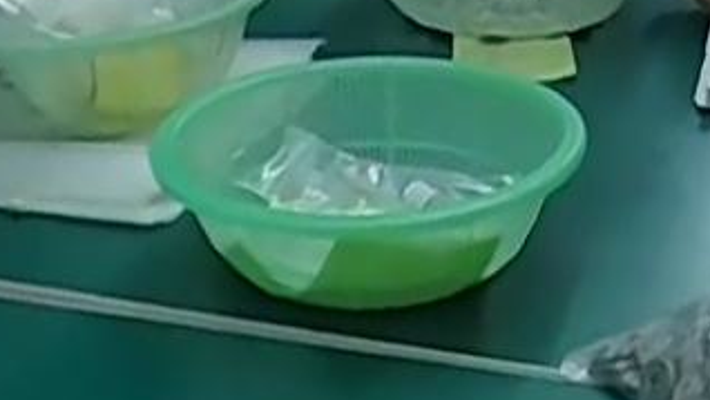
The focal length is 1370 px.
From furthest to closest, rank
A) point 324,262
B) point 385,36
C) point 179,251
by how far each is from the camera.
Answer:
point 385,36 > point 179,251 > point 324,262

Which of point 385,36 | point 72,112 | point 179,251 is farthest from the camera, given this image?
point 385,36

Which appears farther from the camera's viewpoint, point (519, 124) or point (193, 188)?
point (519, 124)

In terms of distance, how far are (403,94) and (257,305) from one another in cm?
13.6

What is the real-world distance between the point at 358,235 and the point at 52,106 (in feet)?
0.696

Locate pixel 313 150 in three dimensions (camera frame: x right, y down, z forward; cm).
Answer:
(-1.7, -2.1, 58.6)

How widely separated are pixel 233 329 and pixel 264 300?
0.016 metres

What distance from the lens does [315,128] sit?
618 mm

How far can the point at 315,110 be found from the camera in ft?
2.010

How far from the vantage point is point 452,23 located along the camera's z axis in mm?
789

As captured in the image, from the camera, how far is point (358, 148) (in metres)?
0.618

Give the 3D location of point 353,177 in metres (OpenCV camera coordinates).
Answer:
(0.000, -0.009, 0.580)

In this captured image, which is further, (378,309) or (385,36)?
(385,36)

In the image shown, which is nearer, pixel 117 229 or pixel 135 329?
pixel 135 329

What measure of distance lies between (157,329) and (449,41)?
317 mm

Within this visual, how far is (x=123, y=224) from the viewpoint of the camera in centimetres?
58.1

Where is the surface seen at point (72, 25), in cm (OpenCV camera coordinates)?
(-14.0, -8.7, 69.2)

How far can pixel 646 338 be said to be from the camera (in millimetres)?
446

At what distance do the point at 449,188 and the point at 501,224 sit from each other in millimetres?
67

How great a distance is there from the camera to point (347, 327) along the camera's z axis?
0.497m

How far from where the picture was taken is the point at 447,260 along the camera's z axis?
0.494 metres

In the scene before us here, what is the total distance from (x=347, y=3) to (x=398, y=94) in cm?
26.7

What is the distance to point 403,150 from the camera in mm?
606
